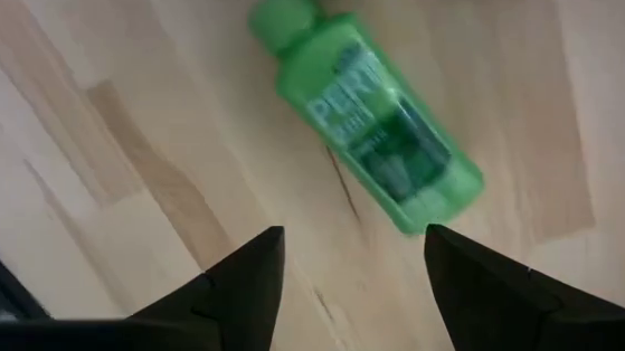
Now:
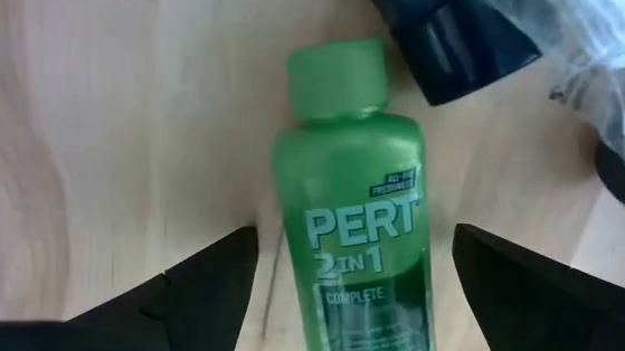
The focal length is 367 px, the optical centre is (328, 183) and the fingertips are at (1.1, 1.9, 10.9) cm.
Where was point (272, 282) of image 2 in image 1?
[339, 176]
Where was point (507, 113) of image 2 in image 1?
out of view
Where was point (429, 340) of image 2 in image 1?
[443, 143]
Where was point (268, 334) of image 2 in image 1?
[360, 214]
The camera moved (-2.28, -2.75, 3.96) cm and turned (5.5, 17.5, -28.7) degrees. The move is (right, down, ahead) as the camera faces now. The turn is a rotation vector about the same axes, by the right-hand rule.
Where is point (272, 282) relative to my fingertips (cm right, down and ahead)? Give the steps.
Match in image 1: (339, 176)
Lens distortion: small
Without the rotation = (339, 176) rotated by (-5.5, -17.5, 28.7) degrees = (222, 188)
Parallax in y = 188 - 282 = -94 px
Pixels from centre = 188 - 183 = 5 px
Depth = (focal length * move down - pixels from centre * move ahead) / parallax = (367 * (-2.75) - 5 * 3.96) / (-94) = (-1009.25 - 19.8) / (-94) = -1029.05 / (-94) = 10.9 cm
Right of the camera = (x - centre x) * depth / focal length = (272 - 328) * 10.9 / 367 = -1.7 cm
Down from the camera = (y - centre y) * depth / focal length = (282 - 183) * 10.9 / 367 = 2.9 cm
Offset = (right, down, depth) - fingertips = (-1.7, 2.9, 10.9) - (1.1, 1.9, 10.9) = (-2.8, 1.0, 0.0) cm
Between the fingers? maybe
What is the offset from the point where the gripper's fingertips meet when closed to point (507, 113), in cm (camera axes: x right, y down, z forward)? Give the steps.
Match in image 1: out of view, so can't triangulate
Estimated depth ~ 10.1 cm
Right of the camera = (x - centre x) * depth / focal length = (507 - 328) * 10.1 / 367 = 4.9 cm
Down from the camera = (y - centre y) * depth / focal length = (113 - 183) * 10.1 / 367 = -1.9 cm
Offset = (right, down, depth) - fingertips = (4.9, -1.9, 10.1) - (1.1, 1.9, 10.9) = (3.8, -3.8, -0.8) cm
Between the fingers? no
